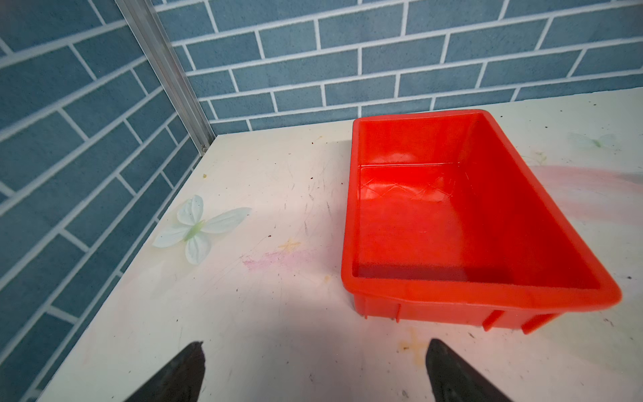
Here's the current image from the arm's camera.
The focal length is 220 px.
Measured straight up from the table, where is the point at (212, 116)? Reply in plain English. Its height is 24 mm.
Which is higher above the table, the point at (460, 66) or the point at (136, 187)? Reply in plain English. It's the point at (460, 66).
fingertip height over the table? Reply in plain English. The drop is 86 mm.
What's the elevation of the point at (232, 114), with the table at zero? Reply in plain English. Its height is 23 mm.
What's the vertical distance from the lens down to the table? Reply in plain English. It's 187 mm up.
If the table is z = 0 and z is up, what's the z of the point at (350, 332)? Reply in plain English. Its height is 0 mm.
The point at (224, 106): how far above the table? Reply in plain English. Its height is 38 mm.
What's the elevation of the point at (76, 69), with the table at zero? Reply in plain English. Its height is 153 mm.
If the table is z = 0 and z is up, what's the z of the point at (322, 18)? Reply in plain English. Its height is 131 mm.
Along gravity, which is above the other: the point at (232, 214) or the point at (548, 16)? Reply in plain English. The point at (548, 16) is higher.
